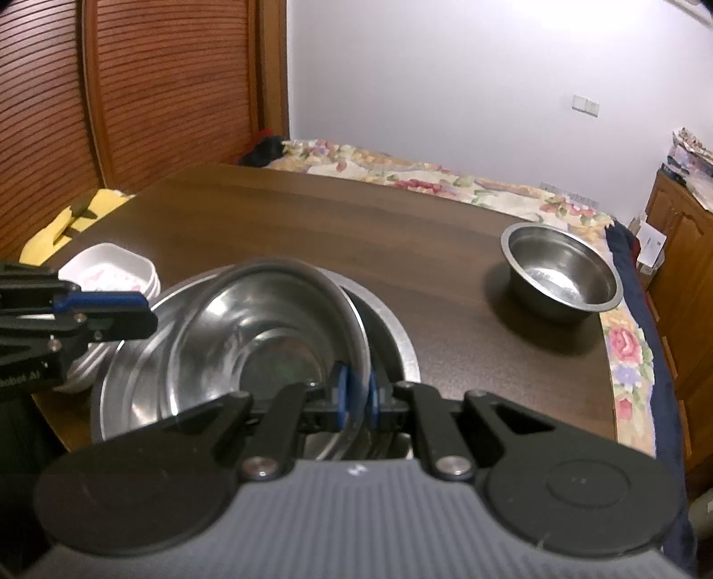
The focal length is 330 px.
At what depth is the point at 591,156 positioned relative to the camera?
1.462m

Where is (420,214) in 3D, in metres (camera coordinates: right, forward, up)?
(0.076, 0.392, 0.096)

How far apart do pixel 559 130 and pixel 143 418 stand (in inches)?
82.76

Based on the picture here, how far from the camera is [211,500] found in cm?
4.4

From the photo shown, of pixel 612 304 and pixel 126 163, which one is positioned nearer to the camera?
pixel 612 304

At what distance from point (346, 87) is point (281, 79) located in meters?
0.468

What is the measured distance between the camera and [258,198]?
0.421m

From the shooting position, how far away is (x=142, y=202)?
435 millimetres

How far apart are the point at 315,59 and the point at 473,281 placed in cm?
219.7

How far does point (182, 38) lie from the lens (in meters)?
0.696

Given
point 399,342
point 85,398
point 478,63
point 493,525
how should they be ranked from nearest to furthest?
point 493,525 < point 399,342 < point 85,398 < point 478,63

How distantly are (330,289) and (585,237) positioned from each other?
1.120 metres

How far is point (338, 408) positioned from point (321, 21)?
7.768ft

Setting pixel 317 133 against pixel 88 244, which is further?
pixel 317 133

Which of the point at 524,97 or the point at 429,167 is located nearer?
the point at 429,167

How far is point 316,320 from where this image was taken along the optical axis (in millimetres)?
159

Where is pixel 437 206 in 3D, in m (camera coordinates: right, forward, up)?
(0.102, 0.409, 0.110)

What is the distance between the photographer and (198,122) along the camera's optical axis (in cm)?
93.3

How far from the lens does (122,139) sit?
686mm

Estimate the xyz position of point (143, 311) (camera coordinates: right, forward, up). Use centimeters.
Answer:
(-12.2, 15.9, -1.1)

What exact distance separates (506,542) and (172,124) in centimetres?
116.3

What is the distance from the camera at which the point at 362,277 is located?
298mm

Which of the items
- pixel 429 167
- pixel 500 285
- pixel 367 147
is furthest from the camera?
pixel 367 147
